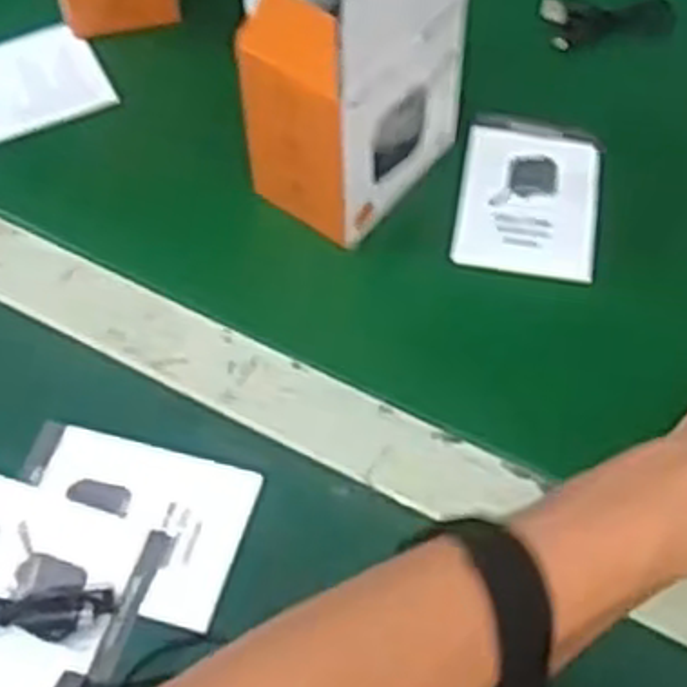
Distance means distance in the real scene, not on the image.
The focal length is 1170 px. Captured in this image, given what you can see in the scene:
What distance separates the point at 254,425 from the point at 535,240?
17.4 cm

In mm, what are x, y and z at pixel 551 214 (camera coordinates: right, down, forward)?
(109, -67, 608)

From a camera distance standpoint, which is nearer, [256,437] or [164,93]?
[256,437]

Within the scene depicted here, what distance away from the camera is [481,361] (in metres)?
0.659

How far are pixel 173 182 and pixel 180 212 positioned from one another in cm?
1.9

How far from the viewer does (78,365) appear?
1.824 feet

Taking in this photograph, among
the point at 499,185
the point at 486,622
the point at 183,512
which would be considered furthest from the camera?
the point at 499,185

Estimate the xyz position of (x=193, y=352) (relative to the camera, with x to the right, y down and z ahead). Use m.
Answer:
(-0.069, 0.003, 0.558)

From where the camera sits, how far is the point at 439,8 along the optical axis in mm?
532

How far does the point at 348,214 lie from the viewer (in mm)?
581

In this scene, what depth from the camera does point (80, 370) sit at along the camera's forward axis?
21.85 inches

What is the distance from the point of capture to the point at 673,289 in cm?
62.6

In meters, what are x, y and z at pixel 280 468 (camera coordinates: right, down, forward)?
(-0.027, 0.054, 0.531)

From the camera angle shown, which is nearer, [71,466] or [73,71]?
[71,466]

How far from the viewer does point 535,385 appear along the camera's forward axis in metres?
0.654

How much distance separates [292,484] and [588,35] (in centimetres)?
32.7

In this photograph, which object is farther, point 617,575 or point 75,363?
point 75,363

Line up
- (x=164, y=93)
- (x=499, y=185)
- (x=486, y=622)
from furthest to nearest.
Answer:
(x=164, y=93)
(x=499, y=185)
(x=486, y=622)

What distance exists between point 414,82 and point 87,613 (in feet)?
0.904

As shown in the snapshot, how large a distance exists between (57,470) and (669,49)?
0.407m

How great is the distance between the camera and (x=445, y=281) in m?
0.659

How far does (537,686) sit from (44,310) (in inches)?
12.14

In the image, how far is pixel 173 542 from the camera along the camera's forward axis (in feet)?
1.682
